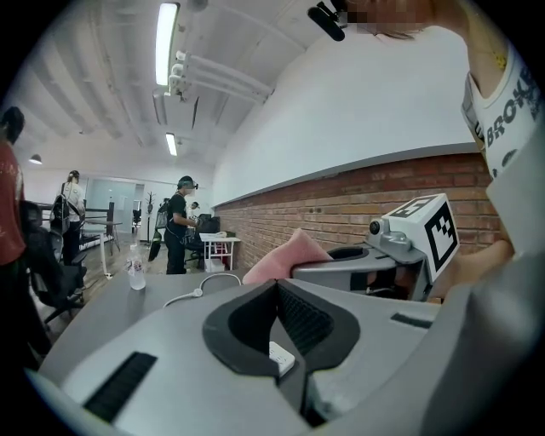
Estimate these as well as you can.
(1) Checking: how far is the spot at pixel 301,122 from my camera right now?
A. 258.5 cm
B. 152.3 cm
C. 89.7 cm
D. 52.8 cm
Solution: C. 89.7 cm
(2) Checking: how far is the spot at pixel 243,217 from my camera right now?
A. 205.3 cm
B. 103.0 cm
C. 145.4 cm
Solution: A. 205.3 cm
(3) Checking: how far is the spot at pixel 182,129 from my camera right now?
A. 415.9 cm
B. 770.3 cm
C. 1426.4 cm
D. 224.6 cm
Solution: D. 224.6 cm
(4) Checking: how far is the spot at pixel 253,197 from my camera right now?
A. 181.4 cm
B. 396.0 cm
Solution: A. 181.4 cm
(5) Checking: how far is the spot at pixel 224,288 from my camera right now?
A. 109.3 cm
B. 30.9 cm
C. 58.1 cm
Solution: C. 58.1 cm
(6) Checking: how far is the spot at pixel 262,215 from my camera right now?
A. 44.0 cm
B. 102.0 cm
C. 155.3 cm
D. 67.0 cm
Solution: C. 155.3 cm
